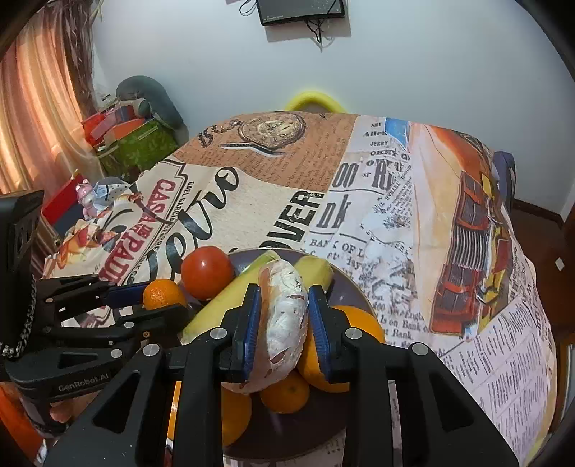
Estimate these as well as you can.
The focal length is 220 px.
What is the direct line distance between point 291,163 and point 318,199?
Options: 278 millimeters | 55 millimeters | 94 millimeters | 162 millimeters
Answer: 94 millimeters
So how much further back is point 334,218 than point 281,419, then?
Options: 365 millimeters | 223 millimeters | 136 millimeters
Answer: 136 millimeters
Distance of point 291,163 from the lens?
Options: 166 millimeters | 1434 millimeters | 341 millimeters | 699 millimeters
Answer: 341 millimeters
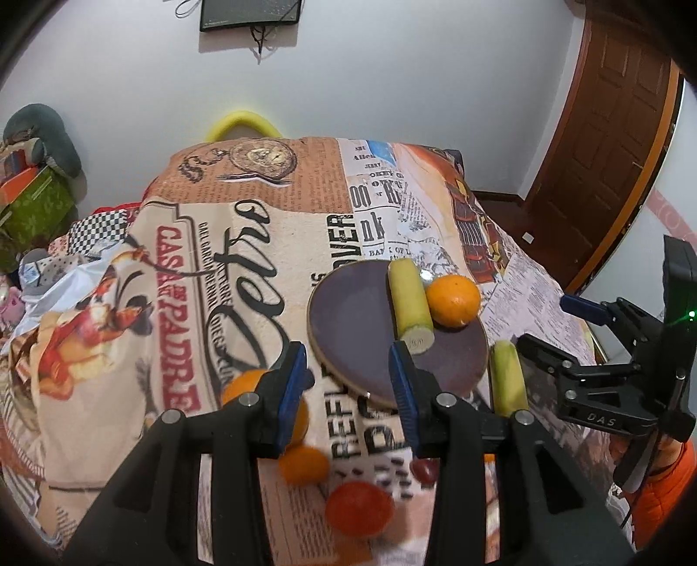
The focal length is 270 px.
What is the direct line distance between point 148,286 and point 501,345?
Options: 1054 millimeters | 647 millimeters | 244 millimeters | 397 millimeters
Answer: 397 millimeters
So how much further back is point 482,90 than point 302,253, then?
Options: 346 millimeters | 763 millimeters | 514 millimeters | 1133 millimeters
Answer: 763 millimeters
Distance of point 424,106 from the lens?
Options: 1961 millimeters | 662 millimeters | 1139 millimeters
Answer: 1139 millimeters
